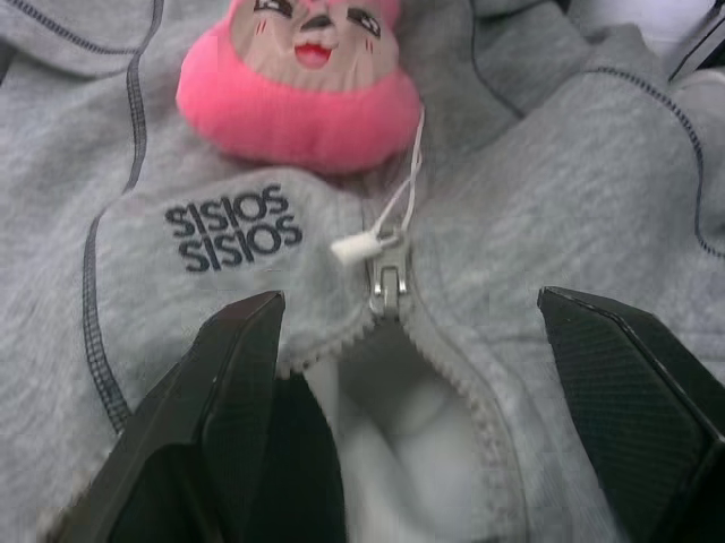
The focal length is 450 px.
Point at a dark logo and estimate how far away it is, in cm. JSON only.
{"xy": [224, 232], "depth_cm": 11.6}
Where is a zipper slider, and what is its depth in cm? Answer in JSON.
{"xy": [389, 277], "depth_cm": 10.7}
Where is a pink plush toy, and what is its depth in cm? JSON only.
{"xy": [292, 82], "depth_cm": 12.3}
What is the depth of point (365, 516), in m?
0.091
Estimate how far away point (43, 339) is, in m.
0.103
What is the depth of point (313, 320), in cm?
10.8
